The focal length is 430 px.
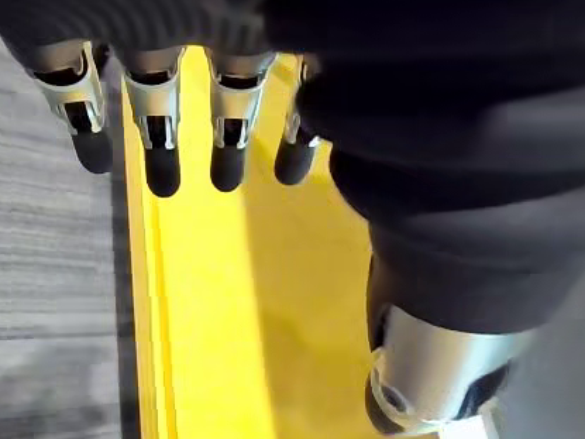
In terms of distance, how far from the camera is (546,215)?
0.277 ft

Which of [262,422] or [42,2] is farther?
[262,422]

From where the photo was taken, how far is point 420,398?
153 millimetres

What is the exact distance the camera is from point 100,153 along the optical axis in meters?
0.148

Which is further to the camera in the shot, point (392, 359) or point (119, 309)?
point (119, 309)

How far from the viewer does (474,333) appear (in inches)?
4.77

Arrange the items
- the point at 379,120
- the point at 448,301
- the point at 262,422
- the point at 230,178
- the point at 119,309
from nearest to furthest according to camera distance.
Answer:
1. the point at 379,120
2. the point at 448,301
3. the point at 230,178
4. the point at 262,422
5. the point at 119,309

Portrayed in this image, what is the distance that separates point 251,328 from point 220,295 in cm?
5.3

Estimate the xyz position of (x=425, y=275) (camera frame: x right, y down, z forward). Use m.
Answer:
(0.032, 0.014, 0.109)

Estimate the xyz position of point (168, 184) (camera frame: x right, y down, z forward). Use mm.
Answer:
(-52, -14, 173)

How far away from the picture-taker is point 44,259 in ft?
1.853

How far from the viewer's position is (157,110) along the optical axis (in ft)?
0.481

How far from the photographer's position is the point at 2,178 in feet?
1.858

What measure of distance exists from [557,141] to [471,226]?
0.022 meters

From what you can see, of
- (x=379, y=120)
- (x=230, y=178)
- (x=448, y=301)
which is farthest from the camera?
(x=230, y=178)

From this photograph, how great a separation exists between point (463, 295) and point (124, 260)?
0.609m

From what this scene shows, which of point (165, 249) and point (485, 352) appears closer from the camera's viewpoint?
point (485, 352)

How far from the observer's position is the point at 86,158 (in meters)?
0.149

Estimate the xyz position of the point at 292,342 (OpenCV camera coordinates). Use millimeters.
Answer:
(-2, 148, 504)

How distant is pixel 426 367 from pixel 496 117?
94mm

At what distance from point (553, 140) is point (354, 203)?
0.143 feet

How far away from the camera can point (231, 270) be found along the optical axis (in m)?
0.490

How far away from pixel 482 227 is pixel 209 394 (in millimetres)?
395
